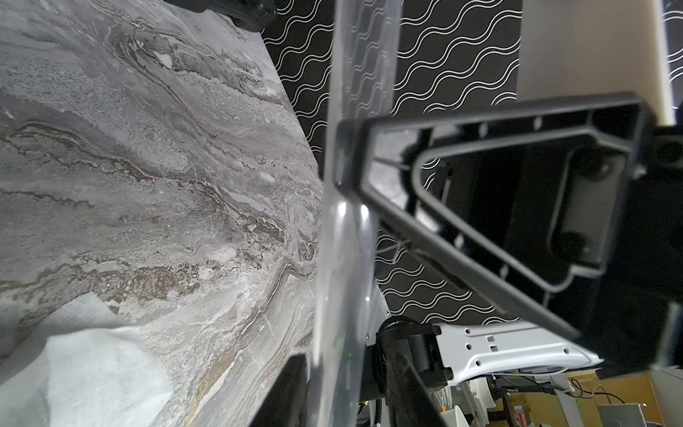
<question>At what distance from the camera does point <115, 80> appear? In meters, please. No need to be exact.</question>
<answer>0.26m</answer>
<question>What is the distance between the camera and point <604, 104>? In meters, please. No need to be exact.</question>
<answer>0.08m</answer>
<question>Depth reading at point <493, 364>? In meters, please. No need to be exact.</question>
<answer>0.33m</answer>
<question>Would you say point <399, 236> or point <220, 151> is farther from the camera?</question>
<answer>Point <220, 151></answer>
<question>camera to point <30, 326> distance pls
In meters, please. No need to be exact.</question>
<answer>0.17m</answer>
